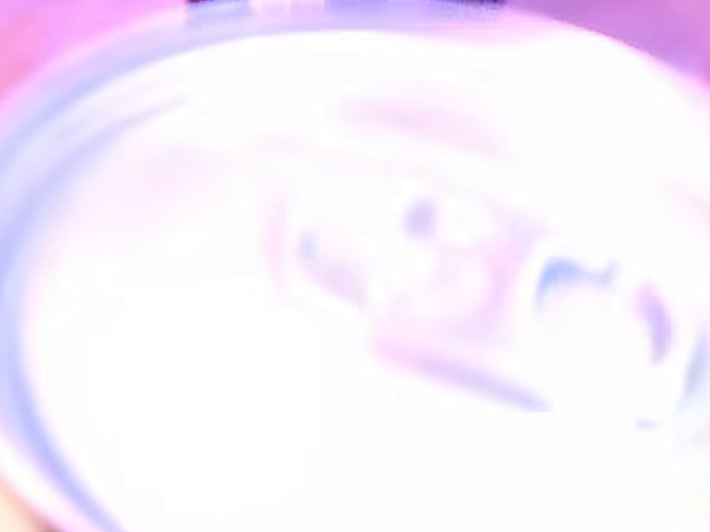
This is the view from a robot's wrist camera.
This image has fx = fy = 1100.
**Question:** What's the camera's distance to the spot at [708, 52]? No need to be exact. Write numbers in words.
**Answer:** thirty-two centimetres

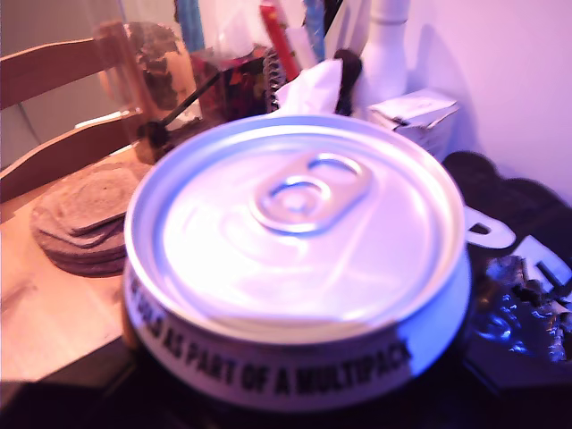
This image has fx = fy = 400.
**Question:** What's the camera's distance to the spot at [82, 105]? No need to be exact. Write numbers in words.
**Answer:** one hundred sixty-seven centimetres

